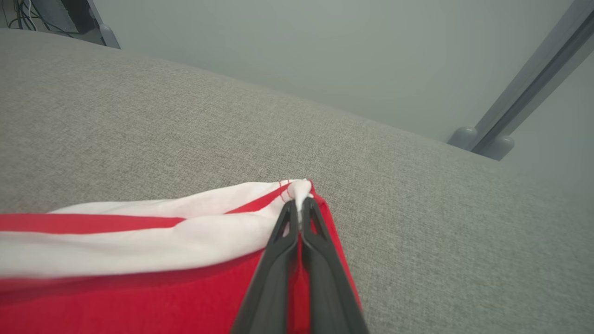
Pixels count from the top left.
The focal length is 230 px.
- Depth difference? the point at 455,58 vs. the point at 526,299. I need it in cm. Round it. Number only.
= 22
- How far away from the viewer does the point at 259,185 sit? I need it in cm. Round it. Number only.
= 15
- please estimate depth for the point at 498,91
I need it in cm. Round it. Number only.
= 39
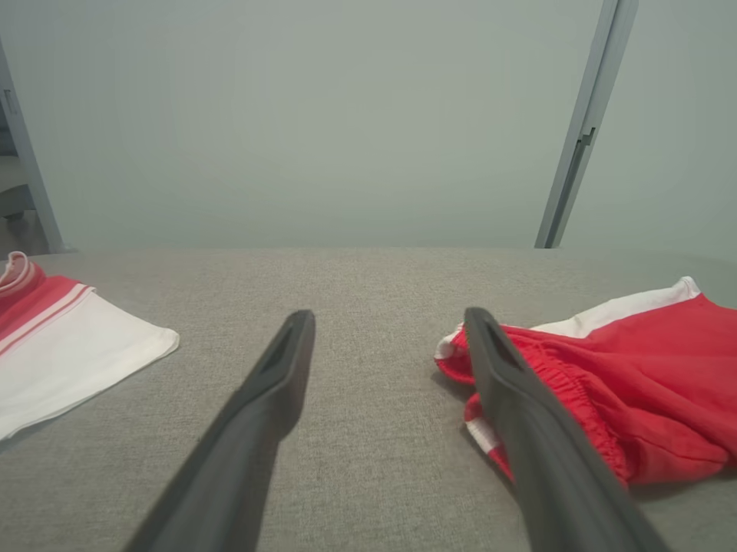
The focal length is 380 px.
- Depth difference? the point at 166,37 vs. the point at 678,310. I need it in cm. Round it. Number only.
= 26
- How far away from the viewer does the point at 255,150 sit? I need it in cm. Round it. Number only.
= 67
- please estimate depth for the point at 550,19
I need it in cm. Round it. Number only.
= 61
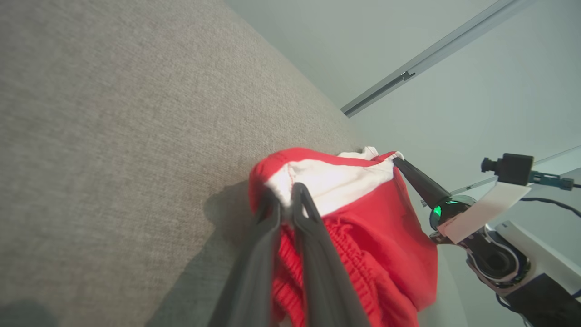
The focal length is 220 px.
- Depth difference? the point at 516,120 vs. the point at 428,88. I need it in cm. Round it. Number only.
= 12
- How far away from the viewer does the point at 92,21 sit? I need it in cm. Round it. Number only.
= 10
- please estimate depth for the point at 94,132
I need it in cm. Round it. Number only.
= 9
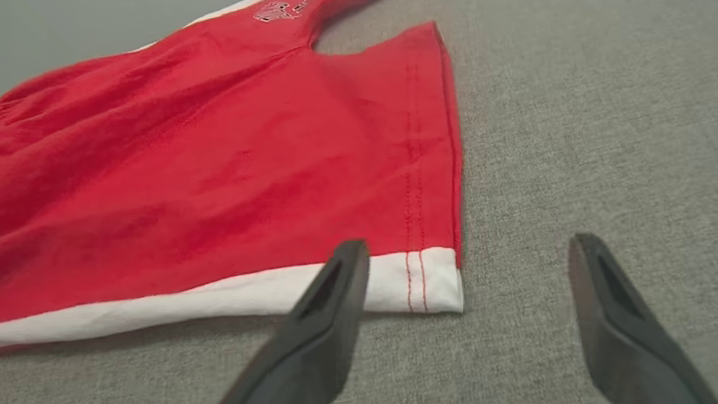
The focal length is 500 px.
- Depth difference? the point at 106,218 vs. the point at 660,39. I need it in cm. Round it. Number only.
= 4
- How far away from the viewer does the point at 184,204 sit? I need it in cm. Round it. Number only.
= 23
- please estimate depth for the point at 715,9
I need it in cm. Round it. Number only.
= 20
